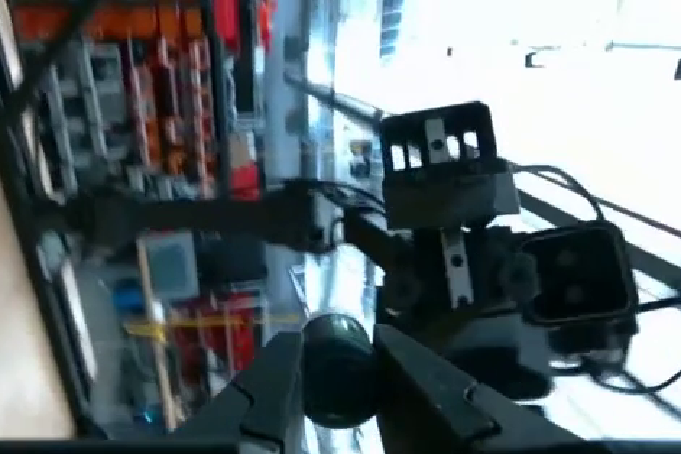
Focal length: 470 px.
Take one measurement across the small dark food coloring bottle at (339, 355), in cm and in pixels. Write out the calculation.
Real size ≈ 2.6 cm
Opposite edges: (339, 312), (341, 428)
Apparent size = sqrt((341 - 339)^2 + (428 - 312)^2) = 116 px
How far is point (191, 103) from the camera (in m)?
2.094
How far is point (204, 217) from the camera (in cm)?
60.7
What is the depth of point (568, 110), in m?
2.688
